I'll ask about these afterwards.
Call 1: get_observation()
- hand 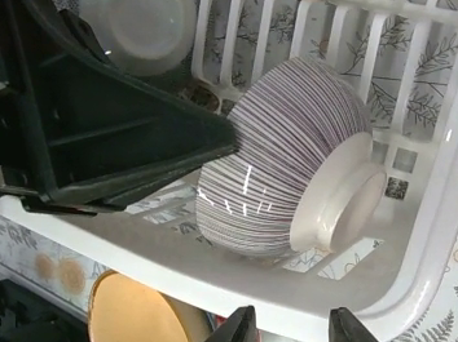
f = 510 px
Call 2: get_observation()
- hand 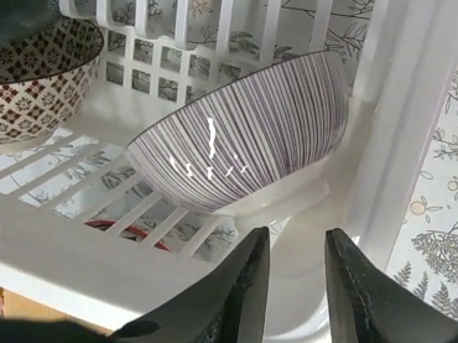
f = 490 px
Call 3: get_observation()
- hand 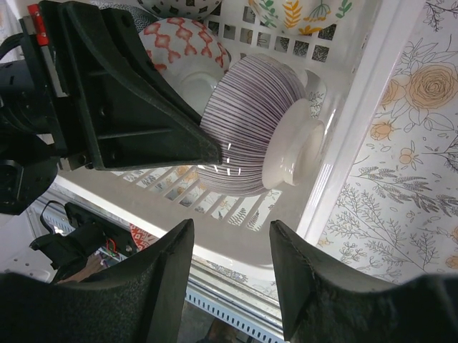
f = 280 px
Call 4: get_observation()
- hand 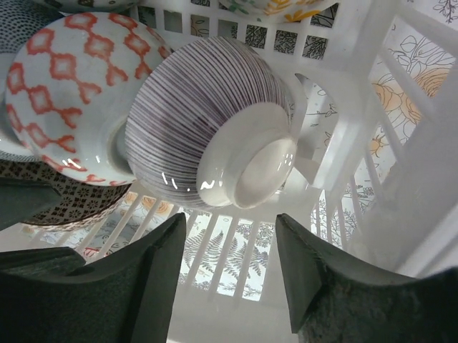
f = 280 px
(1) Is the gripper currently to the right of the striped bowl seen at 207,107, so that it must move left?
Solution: Yes.
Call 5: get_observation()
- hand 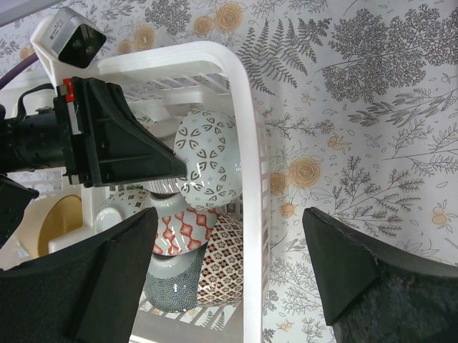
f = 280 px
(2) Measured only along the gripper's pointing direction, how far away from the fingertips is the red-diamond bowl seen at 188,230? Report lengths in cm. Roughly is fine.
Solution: About 8 centimetres.
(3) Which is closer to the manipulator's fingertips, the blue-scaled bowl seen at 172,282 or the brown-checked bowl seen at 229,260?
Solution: The brown-checked bowl sits closer.
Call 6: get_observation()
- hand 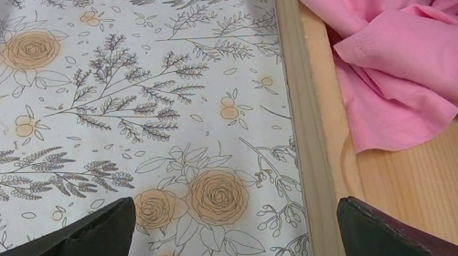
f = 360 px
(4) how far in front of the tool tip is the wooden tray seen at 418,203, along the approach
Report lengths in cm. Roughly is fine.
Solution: Still 5 centimetres.
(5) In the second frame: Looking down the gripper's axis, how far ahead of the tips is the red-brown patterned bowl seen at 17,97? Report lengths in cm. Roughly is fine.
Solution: 11 centimetres from the fingertips.
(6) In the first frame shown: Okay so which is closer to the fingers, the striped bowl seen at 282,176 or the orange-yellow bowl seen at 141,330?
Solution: That's the striped bowl.
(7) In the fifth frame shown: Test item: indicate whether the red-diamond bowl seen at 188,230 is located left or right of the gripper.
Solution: The answer is left.
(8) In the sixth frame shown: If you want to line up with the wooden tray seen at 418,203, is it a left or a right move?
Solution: The wooden tray seen at 418,203? right.
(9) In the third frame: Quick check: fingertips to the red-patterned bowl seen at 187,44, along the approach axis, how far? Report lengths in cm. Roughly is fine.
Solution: Roughly 16 centimetres.
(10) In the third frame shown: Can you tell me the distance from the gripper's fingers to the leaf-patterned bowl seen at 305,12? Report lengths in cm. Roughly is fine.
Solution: roughly 18 centimetres
